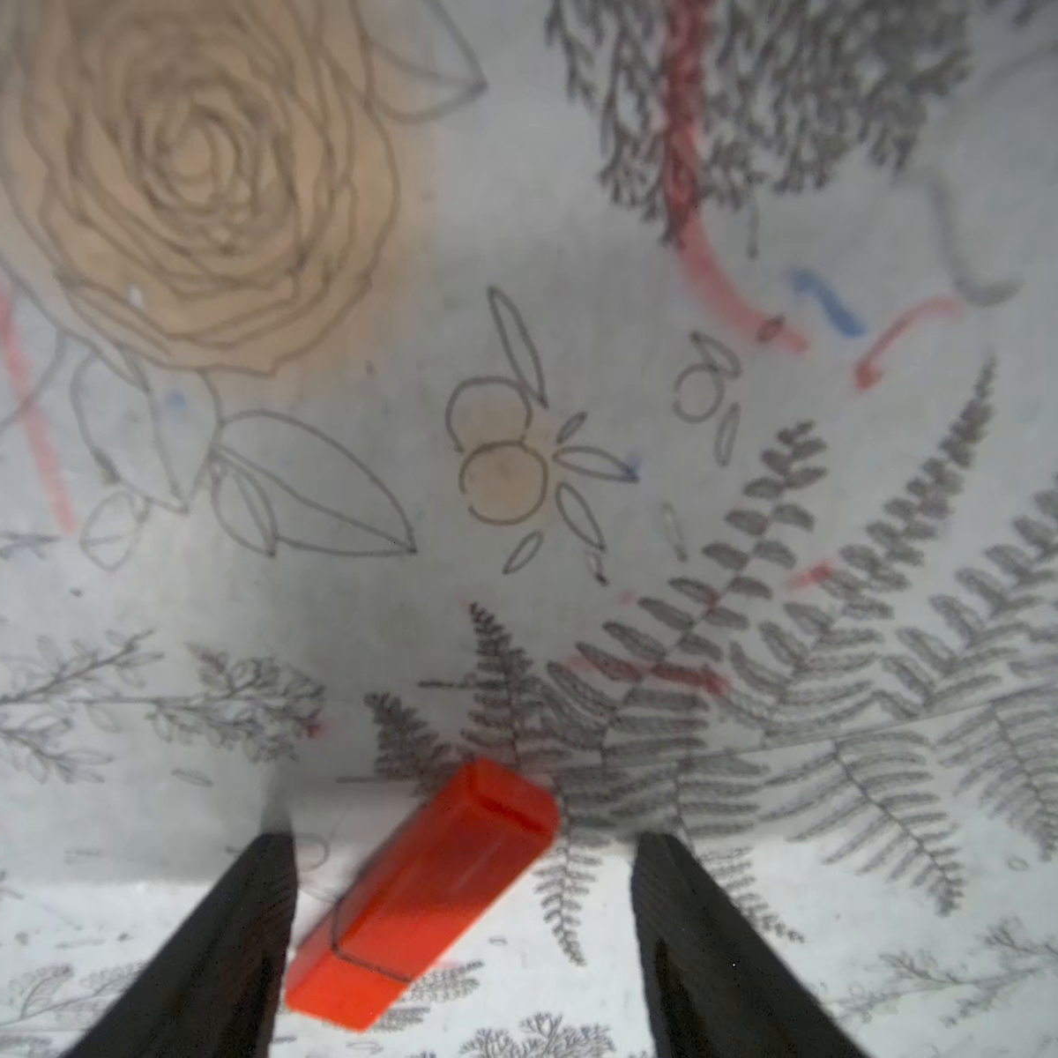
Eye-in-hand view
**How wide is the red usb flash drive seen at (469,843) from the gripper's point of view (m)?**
Around 0.019 m across.

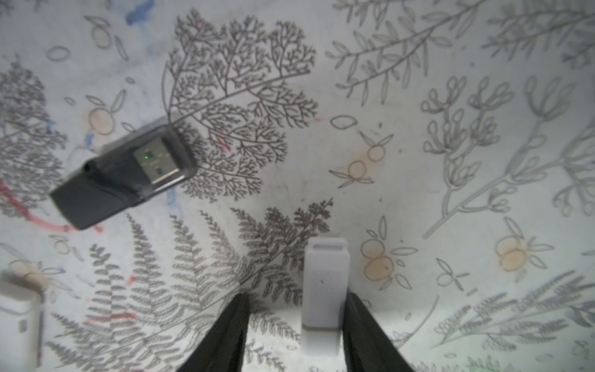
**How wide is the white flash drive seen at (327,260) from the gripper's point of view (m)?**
Around 0.018 m across.

